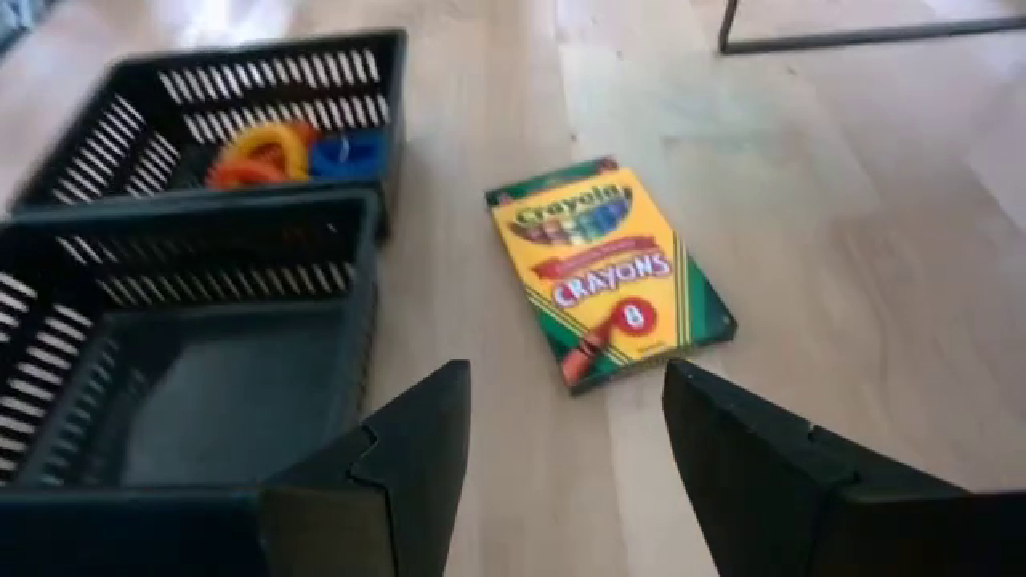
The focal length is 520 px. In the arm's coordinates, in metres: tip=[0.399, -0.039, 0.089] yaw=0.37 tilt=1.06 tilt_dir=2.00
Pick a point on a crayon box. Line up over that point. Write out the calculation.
Crayon box: pixel (629, 306)
Spot straight below the gripper: (570, 508)
Offset right in the picture ≈ 0.028 m
Offset up in the picture ≈ 0.073 m
Picture right, in the arm's axes = (cos(yaw), sin(yaw)) = (cos(0.37), sin(0.37)) = (0.932, 0.362)
Picture up, in the arm's axes = (-sin(yaw), cos(yaw)) = (-0.362, 0.932)
Move = offset right × picture right + offset up × picture up = 0.028 × (0.932, 0.362) + 0.073 × (-0.362, 0.932) = (0.000, 0.078) m
Target = tip + move = (0.399, -0.039) + (0.000, 0.078) = (0.399, 0.039) m
Length of the move = √(0.000² + 0.078²) = 0.078 m
Lined up before the move (within 0.02 m)? 0.078 ≥ 0.02, so no
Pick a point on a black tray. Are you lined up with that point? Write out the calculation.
Black tray: pixel (186, 310)
Spot straight below the gripper: (570, 508)
Offset right in the picture ≈ -0.170 m
Offset up in the picture ≈ 0.089 m
Picture right, in the arm's axes = (cos(yaw), sin(yaw)) = (cos(0.37), sin(0.37)) = (0.932, 0.362)
Picture up, in the arm's axes = (-sin(yaw), cos(yaw)) = (-0.362, 0.932)
Move = offset right × picture right + offset up × picture up = -0.170 × (0.932, 0.362) + 0.089 × (-0.362, 0.932) = (-0.191, 0.021) m
Target = tip + move = (0.399, -0.039) + (-0.191, 0.021) = (0.208, -0.018) m
Length of the move = √((-0.191)² + 0.021²) = 0.192 m
Lined up (within 0.02 m)? 0.192 ≥ 0.02, so no
